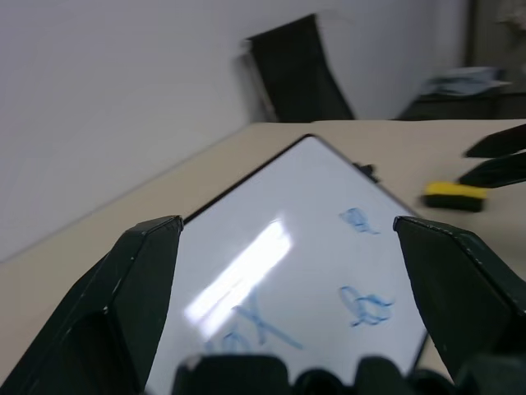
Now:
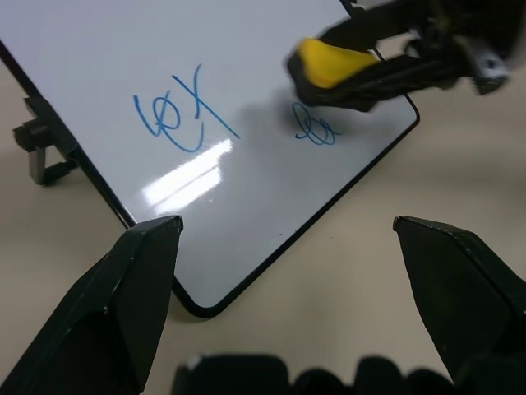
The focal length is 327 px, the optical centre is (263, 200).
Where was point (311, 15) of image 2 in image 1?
[331, 192]
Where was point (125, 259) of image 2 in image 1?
on the gripper
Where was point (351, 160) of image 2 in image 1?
[409, 329]
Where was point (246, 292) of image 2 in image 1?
out of view
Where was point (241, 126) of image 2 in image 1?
[301, 335]
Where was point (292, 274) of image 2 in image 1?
out of view
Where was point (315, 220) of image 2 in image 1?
out of view
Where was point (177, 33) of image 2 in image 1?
[228, 263]
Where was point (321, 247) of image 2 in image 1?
out of view
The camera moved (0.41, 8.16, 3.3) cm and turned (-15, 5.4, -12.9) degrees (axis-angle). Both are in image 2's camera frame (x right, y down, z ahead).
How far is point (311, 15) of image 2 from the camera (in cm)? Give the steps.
Match in image 1: (331, 192)
Lens distortion: small
Corrected for the turn = (331, 192) rotated by (15, -5.4, 12.9) degrees = (311, 118)
Shift in y = 118 - 15 = 103 px
Pixels from centre = 118 - 200 = -82 px
Depth = (focal length × move down - pixels from centre × move ahead) / shift = (327 × 8.16 - (-82) × 3.3) / 103 = (2668.32 - (-270.6)) / 103 = 2938.92 / 103 = 28.5 cm
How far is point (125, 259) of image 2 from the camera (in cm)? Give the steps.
Match in image 1: it moves with the camera, so can't triangulate
Estimated depth ≈ 6.8 cm
